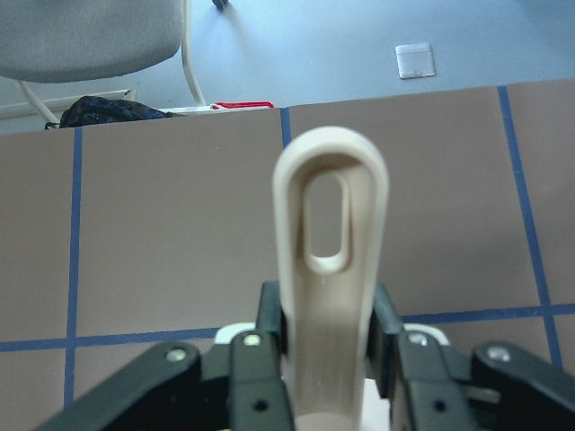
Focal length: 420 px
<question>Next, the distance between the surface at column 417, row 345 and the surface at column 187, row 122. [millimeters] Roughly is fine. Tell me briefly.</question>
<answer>It comes to 431 mm.</answer>
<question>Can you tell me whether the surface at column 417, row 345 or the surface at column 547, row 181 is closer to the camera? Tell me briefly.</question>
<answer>Pretty sure it's the surface at column 417, row 345.</answer>
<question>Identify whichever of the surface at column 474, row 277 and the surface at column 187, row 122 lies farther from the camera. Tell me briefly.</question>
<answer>The surface at column 187, row 122 lies farther out.</answer>
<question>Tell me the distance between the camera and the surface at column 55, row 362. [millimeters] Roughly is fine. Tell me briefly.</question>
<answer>Depth: 422 mm.</answer>
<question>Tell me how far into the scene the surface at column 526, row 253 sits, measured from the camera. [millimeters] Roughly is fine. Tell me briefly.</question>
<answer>Somewhere near 418 mm.</answer>
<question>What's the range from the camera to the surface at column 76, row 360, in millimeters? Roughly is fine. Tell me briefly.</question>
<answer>It's 421 mm away.</answer>
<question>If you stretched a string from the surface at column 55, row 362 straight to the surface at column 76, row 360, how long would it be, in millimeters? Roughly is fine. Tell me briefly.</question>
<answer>I get 23 mm.</answer>
